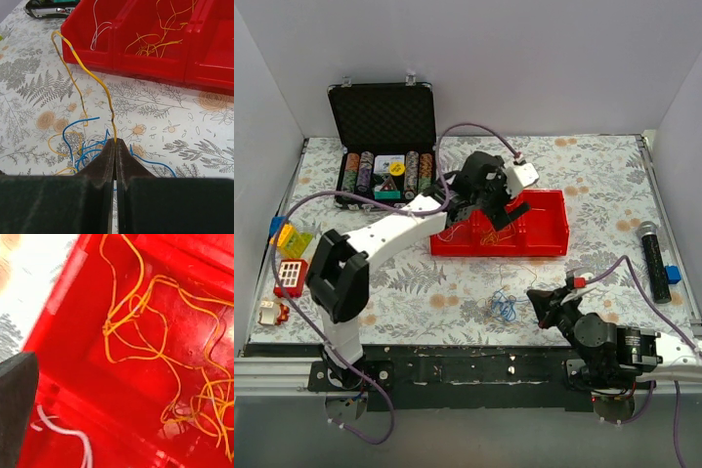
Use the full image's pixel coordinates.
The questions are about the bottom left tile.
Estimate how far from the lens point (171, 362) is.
Around 30.9 centimetres
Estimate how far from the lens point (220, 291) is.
Around 22.5 centimetres
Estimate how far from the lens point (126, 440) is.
Around 24.4 centimetres
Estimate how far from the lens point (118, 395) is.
Around 29.1 centimetres
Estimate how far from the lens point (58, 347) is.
Around 28.3 centimetres
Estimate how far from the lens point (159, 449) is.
Around 23.8 centimetres
